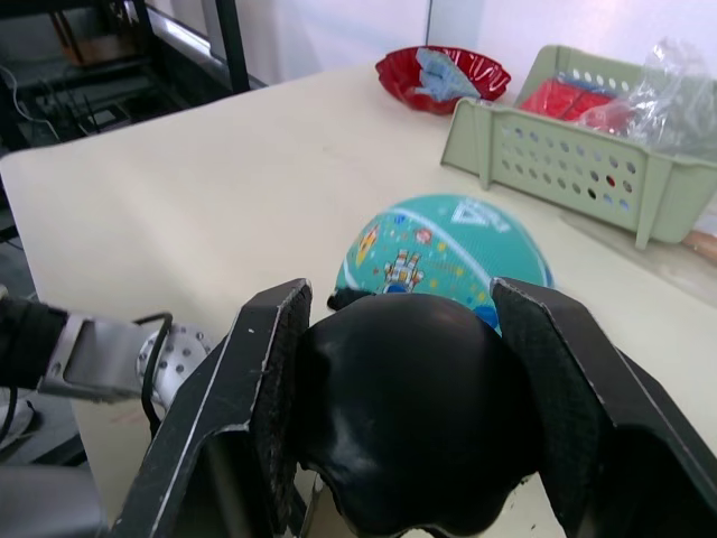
Operator: Would you say point column 443, row 257 is behind point column 624, row 110, depth-wise, from the camera's view?
Robot: No
Operator: Judging from the image, how far is point column 474, row 351 from point column 443, row 257 in millimetres? Tell me briefly.
Robot: Estimated: 226 millimeters.
Operator: What's the depth of point column 696, row 214 in this frame in millimetres? Answer in a sentence.
Robot: I'd say 466 millimeters.
